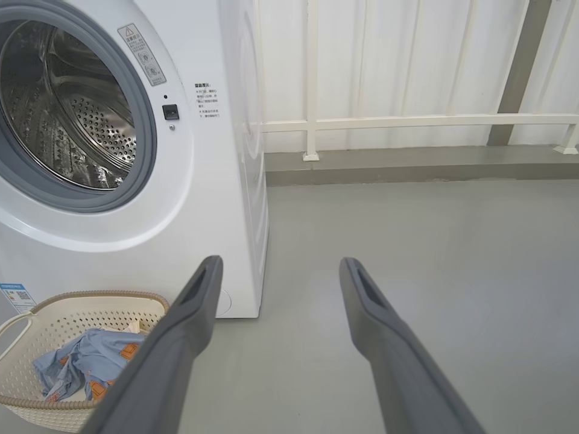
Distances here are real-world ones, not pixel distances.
Going straight from the spot at [433, 67] to the spot at [128, 69] covers 117.3 centimetres.
Measured from the camera, the spot at [128, 69] is 39.0 centimetres away.
The camera is separated from the spot at [433, 67] by 118.0 centimetres.
The spot at [320, 237] appears at a camera distance of 92.7 centimetres.
Measured point to point, the spot at [320, 237] and the spot at [354, 221] are 15.1 centimetres apart.
By my estimate, the spot at [269, 350] is 58.8 centimetres from the camera.
